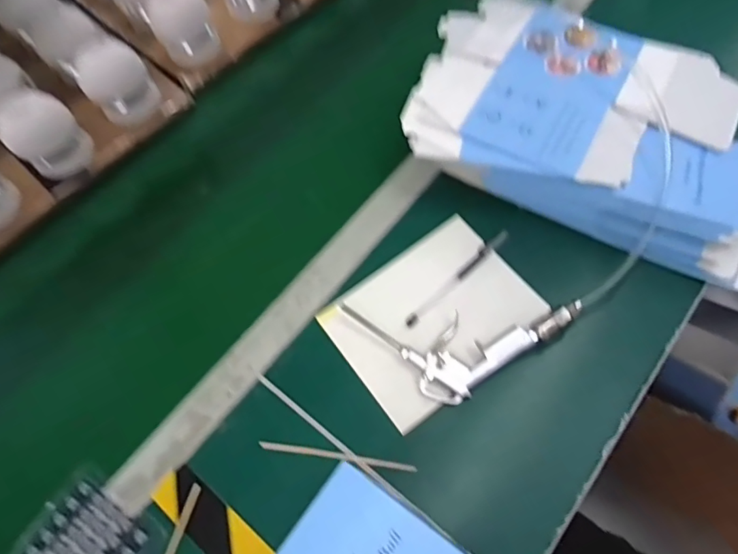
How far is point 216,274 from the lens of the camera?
3.072 ft

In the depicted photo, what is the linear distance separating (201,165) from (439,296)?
0.56 metres

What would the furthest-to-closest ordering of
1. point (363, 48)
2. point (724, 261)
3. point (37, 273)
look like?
1. point (363, 48)
2. point (37, 273)
3. point (724, 261)

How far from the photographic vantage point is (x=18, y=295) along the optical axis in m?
0.73

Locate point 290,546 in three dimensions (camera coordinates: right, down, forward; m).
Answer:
(-0.049, 0.170, 0.331)

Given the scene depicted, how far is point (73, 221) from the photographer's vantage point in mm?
780

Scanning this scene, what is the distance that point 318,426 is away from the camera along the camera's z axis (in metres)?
0.49

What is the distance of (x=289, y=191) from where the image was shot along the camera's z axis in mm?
972

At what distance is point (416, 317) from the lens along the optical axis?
1.684 feet

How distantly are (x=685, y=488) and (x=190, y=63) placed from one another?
98.9cm

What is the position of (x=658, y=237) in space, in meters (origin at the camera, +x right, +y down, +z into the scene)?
(0.279, -0.038, 0.475)

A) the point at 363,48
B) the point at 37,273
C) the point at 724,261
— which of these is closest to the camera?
the point at 724,261

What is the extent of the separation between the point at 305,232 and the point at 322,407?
0.54 m

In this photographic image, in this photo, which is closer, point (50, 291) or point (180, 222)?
point (50, 291)

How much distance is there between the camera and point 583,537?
24.18 inches

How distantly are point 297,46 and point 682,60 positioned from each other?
23.50 inches

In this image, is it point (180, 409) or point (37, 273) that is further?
point (37, 273)

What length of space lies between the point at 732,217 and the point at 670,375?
267 millimetres

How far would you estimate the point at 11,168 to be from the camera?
67.0cm

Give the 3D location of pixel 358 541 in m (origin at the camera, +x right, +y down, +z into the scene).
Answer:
(-0.006, 0.166, 0.326)

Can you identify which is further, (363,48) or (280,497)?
(363,48)

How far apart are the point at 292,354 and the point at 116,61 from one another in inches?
16.53

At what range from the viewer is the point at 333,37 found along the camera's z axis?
2.851ft
